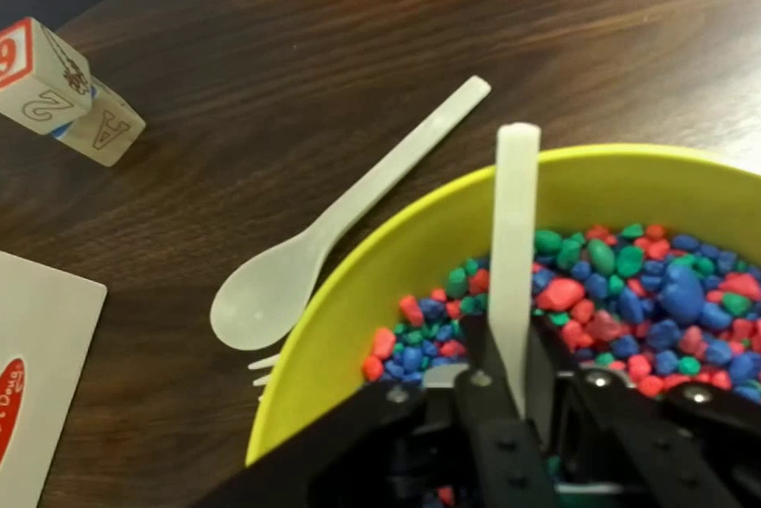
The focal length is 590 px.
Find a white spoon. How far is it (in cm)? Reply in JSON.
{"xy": [513, 225], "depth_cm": 15.9}
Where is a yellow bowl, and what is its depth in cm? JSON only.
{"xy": [642, 185], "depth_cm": 17.3}
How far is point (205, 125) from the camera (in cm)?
27.9
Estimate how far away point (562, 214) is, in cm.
19.1
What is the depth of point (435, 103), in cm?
24.4
